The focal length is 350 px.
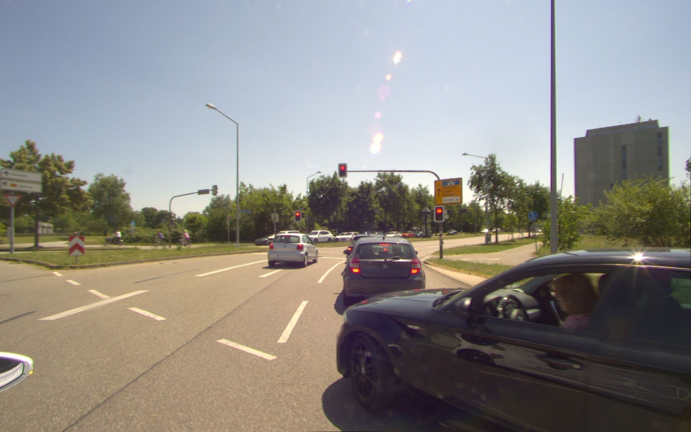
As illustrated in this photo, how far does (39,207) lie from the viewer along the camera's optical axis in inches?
1421

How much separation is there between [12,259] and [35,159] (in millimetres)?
25830

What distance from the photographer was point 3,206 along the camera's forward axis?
115 ft

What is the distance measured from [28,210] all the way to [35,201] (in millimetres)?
1120

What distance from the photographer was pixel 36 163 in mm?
33291

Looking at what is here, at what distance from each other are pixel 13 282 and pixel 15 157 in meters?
33.5

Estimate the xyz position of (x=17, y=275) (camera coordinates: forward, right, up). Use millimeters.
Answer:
(11216, -10423, -1625)

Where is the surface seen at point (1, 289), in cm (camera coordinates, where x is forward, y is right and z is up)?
(871, -849, -159)

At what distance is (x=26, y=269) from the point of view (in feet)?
42.5

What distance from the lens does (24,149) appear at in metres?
34.9

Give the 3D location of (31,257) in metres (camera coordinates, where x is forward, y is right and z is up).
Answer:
(15.61, -13.90, -1.50)

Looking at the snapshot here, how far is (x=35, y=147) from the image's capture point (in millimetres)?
36117

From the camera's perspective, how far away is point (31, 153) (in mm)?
35622

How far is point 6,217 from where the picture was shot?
42.9 meters

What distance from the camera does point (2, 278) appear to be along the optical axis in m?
10.7
